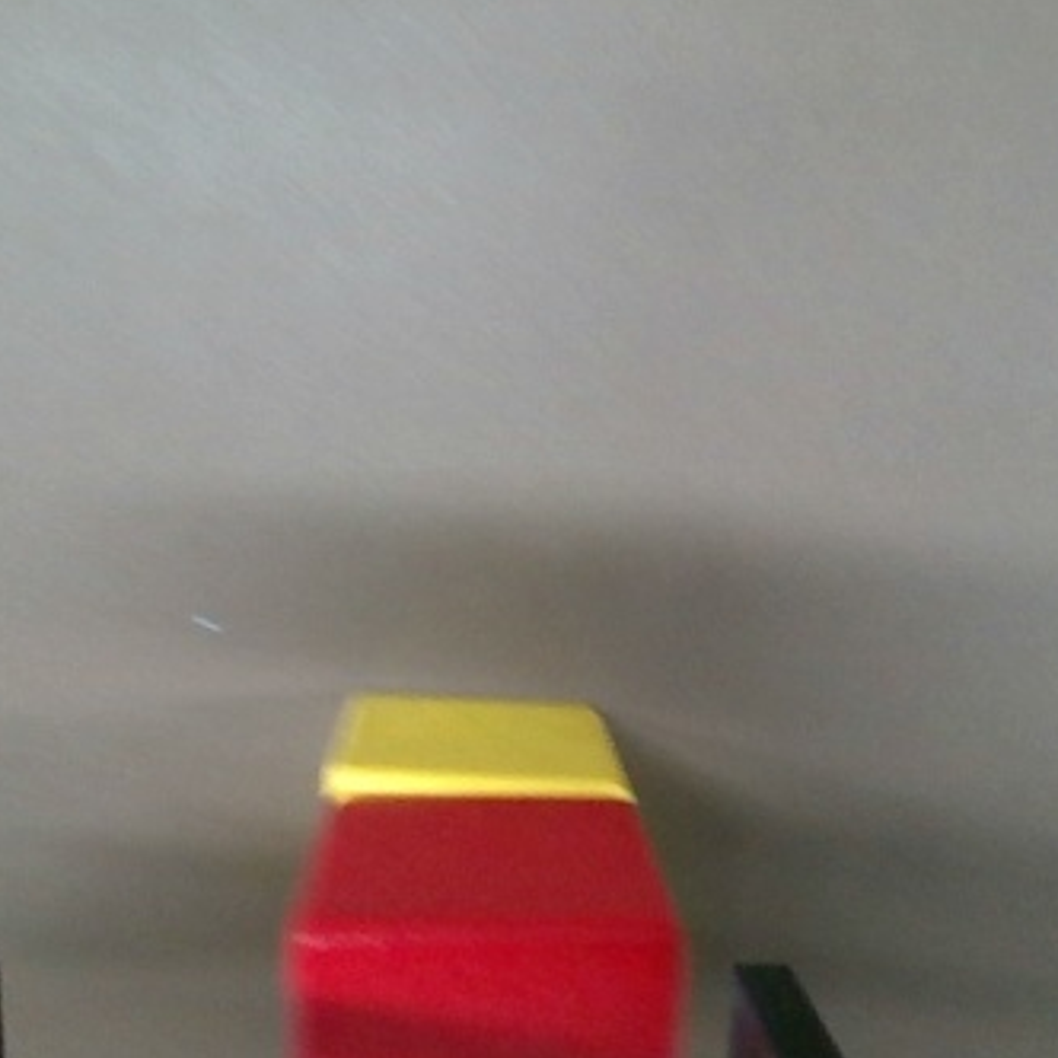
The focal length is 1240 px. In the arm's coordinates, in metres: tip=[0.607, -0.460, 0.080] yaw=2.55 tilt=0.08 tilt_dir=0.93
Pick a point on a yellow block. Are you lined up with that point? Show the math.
Yellow block: pixel (406, 747)
Where the gripper would land: (369, 990)
Offset right in the image ≈ 0.004 m
Offset up in the image ≈ 0.012 m
Image right, in the arm's axes = (cos(yaw), sin(yaw)) = (cos(2.55), sin(2.55)) = (-0.830, 0.558)
Image up, in the arm's axes = (-sin(yaw), cos(yaw)) = (-0.558, -0.830)
Move = offset right × image right + offset up × image up = 0.004 × (-0.830, 0.558) + 0.012 × (-0.558, -0.830) = (-0.010, -0.008) m
Target = tip + move = (0.607, -0.460) + (-0.010, -0.008) = (0.597, -0.468) m
Length of the move = √((-0.010)² + (-0.008)²) = 0.013 m
Lined up (within 0.02 m)? 0.013 < 0.02, so yes
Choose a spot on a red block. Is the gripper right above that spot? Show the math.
Red block: pixel (482, 948)
Where the gripper would land: (369, 990)
Offset right in the image ≈ 0.015 m
Offset up in the image ≈ 0.009 m
Image right, in the arm's axes = (cos(yaw), sin(yaw)) = (cos(2.55), sin(2.55)) = (-0.830, 0.558)
Image up, in the arm's axes = (-sin(yaw), cos(yaw)) = (-0.558, -0.830)
Move = offset right × image right + offset up × image up = 0.015 × (-0.830, 0.558) + 0.009 × (-0.558, -0.830) = (-0.017, 0.001) m
Target = tip + move = (0.607, -0.460) + (-0.017, 0.001) = (0.590, -0.459) m
Length of the move = √((-0.017)² + 0.001²) = 0.017 m
Lined up (within 0.02 m)? 0.017 < 0.02, so yes
